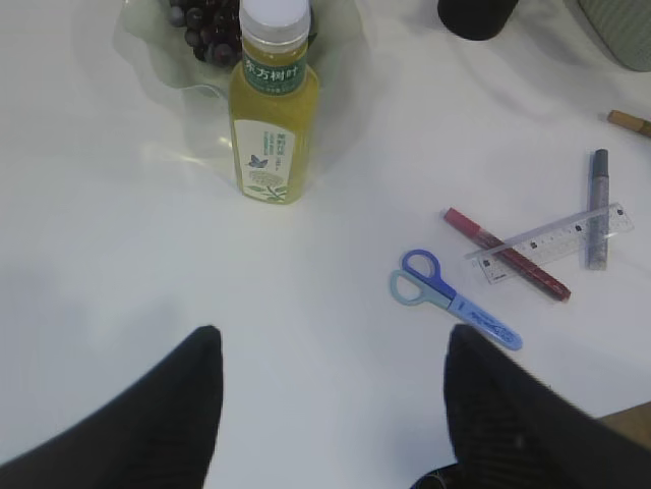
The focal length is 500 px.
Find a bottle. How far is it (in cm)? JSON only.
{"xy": [275, 86], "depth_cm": 31.7}
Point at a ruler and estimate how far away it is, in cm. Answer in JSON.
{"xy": [561, 238], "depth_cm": 46.6}
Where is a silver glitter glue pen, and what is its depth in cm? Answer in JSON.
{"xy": [600, 182], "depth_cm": 49.3}
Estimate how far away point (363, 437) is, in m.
0.392
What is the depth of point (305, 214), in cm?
45.8
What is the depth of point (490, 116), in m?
0.523
